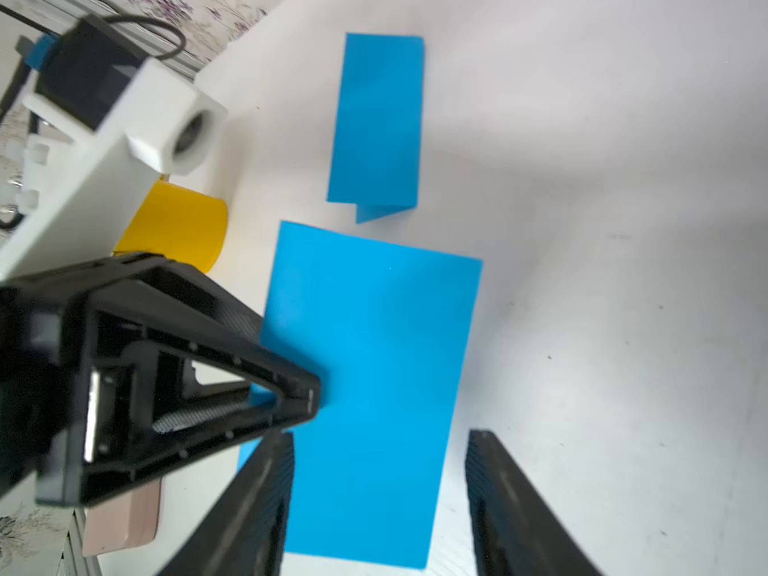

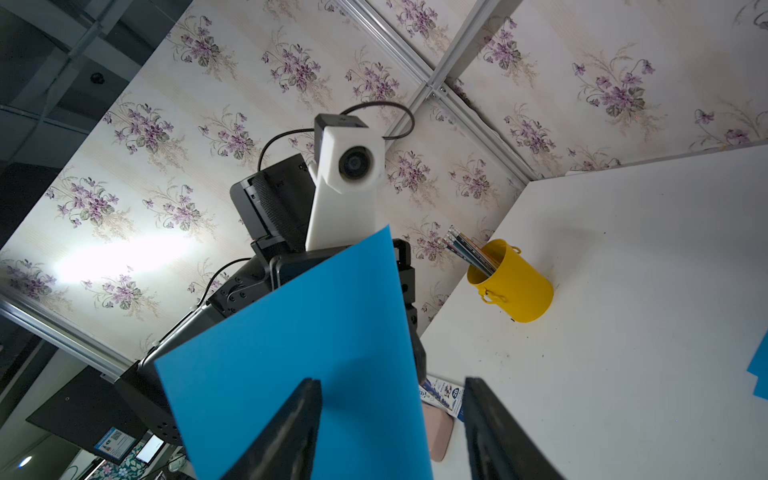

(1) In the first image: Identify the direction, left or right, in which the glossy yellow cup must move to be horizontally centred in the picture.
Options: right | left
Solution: right
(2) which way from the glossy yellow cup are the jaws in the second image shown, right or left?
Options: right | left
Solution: left
